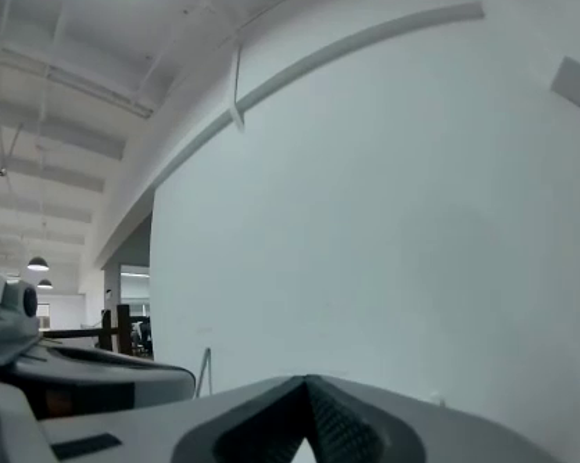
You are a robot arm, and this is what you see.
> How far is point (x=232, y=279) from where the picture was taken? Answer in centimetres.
82.6 cm.
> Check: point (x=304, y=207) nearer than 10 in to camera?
No.
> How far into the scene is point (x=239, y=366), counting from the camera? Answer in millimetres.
713 mm.
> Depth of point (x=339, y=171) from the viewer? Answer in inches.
25.8 in.
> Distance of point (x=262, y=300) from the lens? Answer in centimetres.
71.3 cm.
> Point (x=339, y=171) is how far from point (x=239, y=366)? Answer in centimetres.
81.1 cm.
